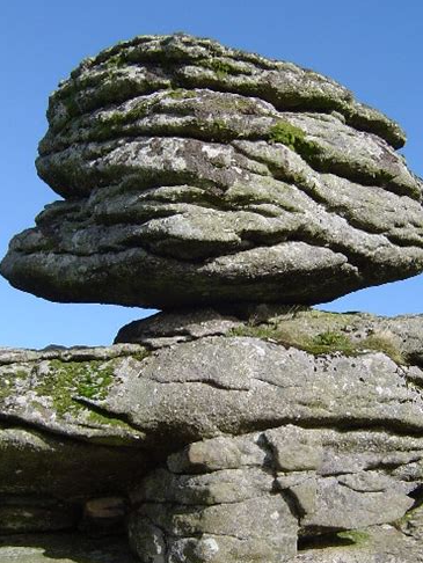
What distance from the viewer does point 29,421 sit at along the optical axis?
59.0 feet

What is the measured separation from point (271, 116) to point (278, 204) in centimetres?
224

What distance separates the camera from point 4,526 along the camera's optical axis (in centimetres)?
1987

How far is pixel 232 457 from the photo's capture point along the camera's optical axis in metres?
17.3

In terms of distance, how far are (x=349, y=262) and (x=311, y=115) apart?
3.73 m

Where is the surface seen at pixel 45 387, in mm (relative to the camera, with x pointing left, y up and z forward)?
(3604, -2307, 18525)

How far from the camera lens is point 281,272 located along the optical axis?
63.1 feet

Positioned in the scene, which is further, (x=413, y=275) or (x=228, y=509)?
(x=413, y=275)

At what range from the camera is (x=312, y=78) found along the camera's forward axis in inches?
831

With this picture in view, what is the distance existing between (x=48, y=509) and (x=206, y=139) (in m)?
9.41

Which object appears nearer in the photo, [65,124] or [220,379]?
[220,379]

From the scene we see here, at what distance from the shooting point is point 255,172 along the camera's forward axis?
19145 mm

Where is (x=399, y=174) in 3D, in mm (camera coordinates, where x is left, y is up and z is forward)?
(-4814, 2750, 21635)

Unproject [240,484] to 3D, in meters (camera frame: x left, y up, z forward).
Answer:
(-0.59, -4.13, 17.15)

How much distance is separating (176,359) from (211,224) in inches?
120

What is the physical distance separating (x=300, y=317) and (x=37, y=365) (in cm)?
630

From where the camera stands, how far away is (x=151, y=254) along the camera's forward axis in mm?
18817

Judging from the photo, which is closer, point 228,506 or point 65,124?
point 228,506

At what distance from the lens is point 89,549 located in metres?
19.5

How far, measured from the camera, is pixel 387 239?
21.1 meters

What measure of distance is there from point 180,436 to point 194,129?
6755 mm
